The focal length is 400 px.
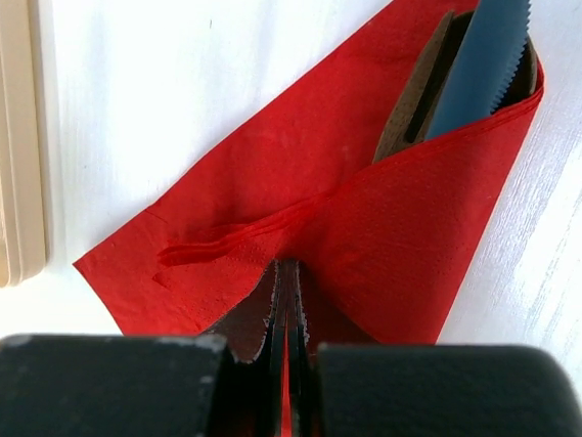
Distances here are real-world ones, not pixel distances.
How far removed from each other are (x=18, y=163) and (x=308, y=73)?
0.465ft

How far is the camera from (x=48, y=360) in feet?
0.11

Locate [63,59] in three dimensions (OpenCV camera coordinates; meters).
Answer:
(-0.100, -0.070, 0.176)

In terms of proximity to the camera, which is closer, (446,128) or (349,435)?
(349,435)

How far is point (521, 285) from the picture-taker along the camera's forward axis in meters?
0.12

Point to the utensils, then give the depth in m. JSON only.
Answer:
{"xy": [413, 92], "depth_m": 0.113}

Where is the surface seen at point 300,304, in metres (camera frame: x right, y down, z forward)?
(0.002, 0.022, 0.100)

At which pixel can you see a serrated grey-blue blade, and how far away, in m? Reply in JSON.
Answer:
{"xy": [482, 51], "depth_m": 0.101}

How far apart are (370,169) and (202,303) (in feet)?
0.31

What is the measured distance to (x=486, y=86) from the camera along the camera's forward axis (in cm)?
10.2

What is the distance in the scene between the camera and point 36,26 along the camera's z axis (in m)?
0.18

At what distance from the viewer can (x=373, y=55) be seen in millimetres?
122

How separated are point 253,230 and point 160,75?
72 millimetres

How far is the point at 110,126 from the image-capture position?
174 millimetres

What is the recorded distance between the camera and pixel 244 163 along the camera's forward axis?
0.15 metres

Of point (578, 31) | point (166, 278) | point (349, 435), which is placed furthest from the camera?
point (166, 278)

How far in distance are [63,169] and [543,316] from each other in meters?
0.21

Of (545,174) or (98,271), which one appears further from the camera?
(98,271)

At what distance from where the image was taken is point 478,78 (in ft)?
0.34
